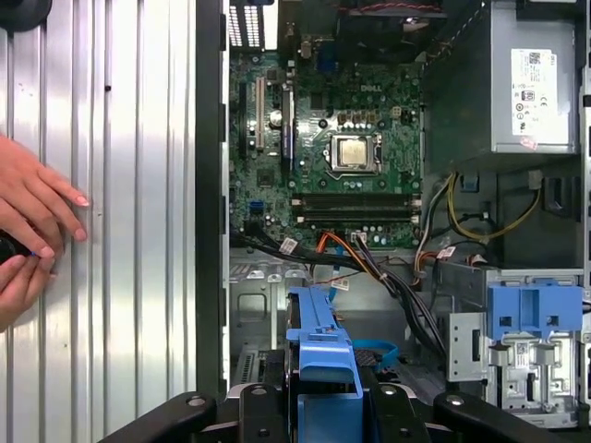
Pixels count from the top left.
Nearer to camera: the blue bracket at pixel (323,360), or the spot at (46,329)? blue bracket at pixel (323,360)
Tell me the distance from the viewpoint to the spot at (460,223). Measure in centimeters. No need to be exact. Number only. 48
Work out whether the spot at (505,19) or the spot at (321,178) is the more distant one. spot at (321,178)
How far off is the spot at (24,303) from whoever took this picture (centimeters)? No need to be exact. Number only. 42
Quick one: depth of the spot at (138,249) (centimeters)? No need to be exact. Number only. 47
